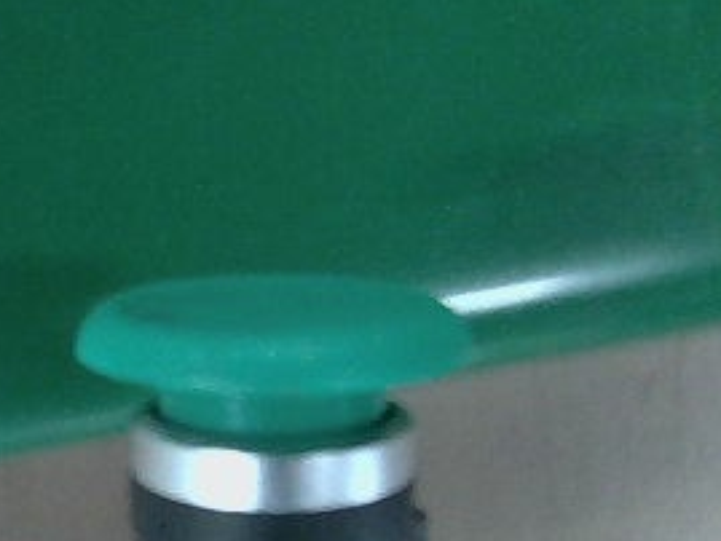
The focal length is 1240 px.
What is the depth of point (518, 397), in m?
0.264
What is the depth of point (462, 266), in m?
0.191
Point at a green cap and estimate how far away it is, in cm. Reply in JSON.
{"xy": [258, 360], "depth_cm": 12.9}
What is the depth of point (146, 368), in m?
0.135
